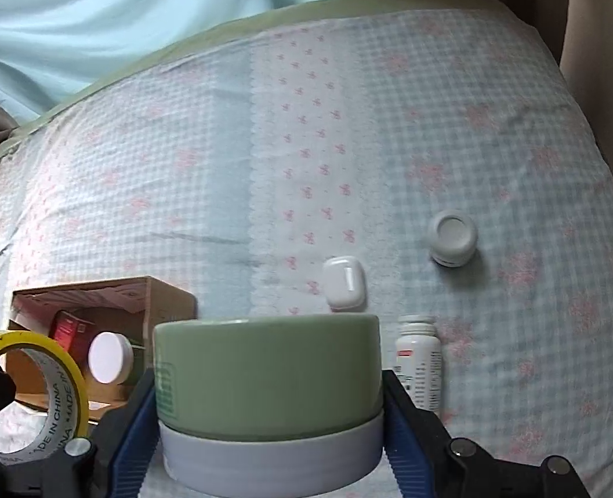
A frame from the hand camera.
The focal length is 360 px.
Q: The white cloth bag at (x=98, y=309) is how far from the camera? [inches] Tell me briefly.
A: There isn't a white cloth bag in this view.
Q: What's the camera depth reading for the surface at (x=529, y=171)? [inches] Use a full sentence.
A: The distance from the camera to the surface at (x=529, y=171) comes out to 14.9 inches.
